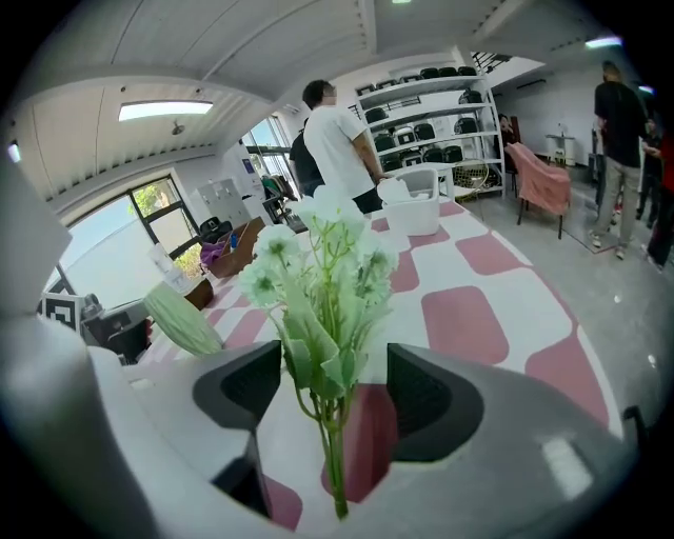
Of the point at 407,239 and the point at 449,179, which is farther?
the point at 449,179

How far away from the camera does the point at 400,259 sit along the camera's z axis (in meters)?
0.211

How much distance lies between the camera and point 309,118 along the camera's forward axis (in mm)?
864

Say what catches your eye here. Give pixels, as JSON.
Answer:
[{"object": "stems", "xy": [332, 441]}]

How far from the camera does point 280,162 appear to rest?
212.42 inches

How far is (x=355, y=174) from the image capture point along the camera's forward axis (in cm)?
97.7

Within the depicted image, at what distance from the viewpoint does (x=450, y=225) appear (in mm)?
232

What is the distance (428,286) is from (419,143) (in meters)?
2.558

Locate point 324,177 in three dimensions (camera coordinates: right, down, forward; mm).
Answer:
(-62, -643, 1070)

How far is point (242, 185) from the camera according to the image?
3.576 meters

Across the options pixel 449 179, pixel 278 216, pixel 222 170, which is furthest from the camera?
pixel 278 216

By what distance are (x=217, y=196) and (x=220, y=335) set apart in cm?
340.2

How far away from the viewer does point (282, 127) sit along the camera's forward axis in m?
5.501

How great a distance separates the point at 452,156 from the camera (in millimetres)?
1769

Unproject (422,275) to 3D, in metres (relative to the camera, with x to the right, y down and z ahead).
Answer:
(0.105, 0.011, 0.172)

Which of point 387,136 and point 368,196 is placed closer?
point 368,196

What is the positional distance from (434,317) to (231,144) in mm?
4476

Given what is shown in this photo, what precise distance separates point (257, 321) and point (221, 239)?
46.3 centimetres
